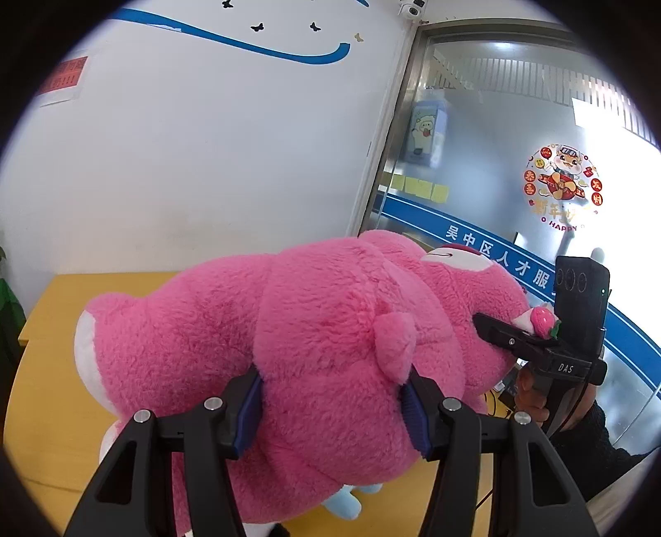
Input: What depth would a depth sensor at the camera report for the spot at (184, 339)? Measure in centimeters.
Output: approx. 9.6 cm
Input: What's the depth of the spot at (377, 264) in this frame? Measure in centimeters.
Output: approx. 11.5 cm
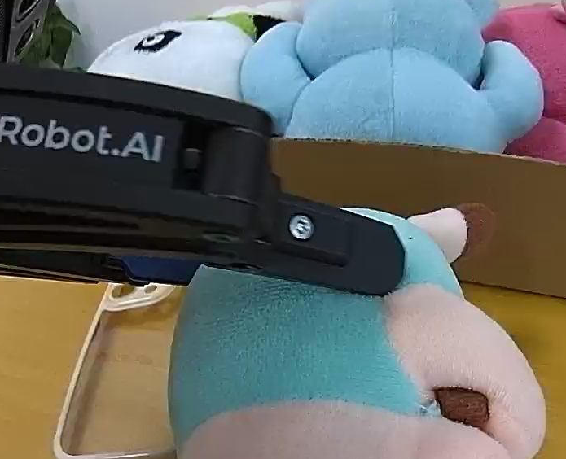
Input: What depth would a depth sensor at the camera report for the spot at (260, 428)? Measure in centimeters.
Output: approx. 9.7 cm
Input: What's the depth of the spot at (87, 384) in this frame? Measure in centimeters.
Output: approx. 21.4 cm
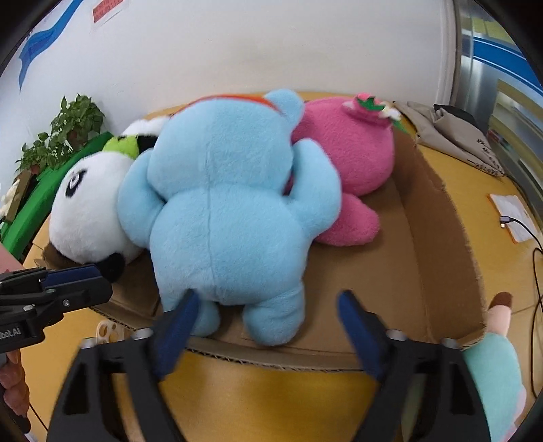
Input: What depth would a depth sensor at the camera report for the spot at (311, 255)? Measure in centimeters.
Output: approx. 18.4 cm
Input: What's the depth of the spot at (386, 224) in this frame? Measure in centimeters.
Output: approx. 19.5 cm
